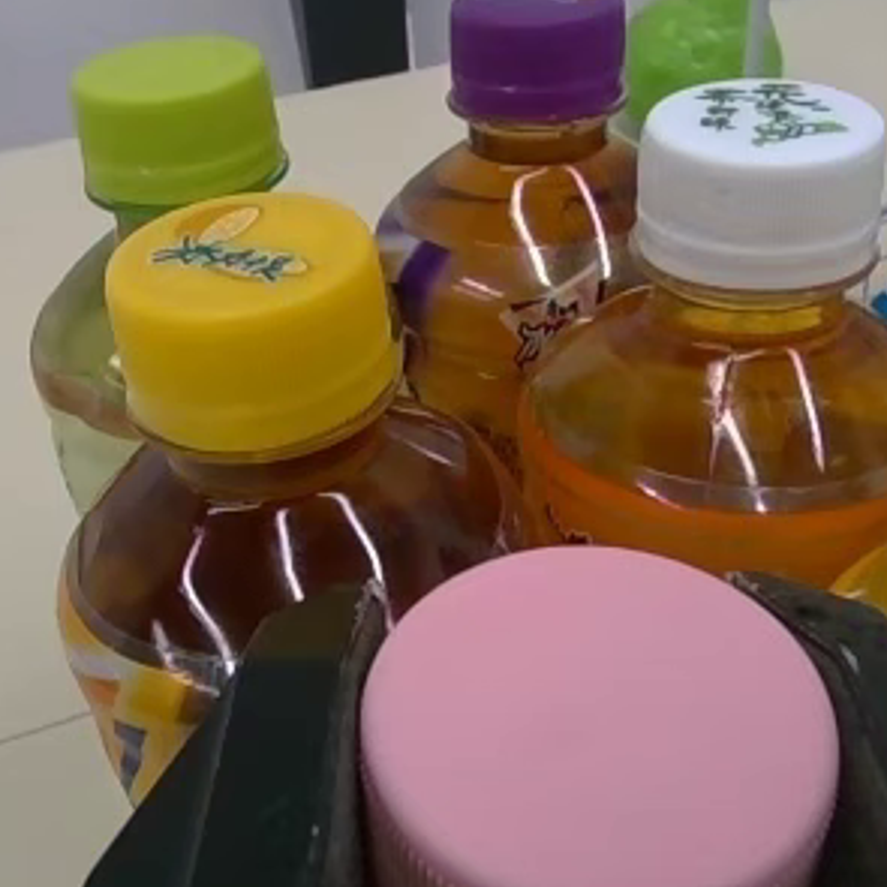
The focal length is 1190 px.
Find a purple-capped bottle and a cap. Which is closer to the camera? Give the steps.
Purple-capped bottle: at (500, 242), depth ≈ 20.5 cm
Cap: at (602, 741), depth ≈ 7.5 cm
Depths: 7.5 < 20.5
Closer: cap
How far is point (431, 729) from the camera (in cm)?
7.6
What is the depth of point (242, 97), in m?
0.171
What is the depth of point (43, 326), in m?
0.196
